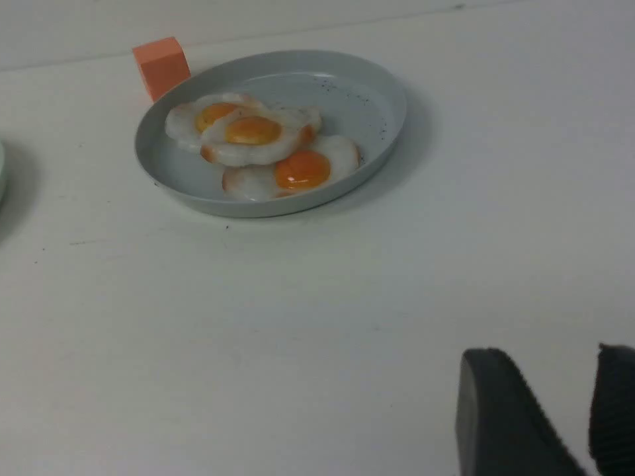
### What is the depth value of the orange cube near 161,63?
It's 0.468 m away.

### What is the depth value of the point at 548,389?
It's 0.262 m away.

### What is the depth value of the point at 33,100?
It's 0.519 m away.

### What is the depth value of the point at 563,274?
It's 0.307 m away.

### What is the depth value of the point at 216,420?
It's 0.271 m away.

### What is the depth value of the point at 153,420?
It's 0.275 m away.

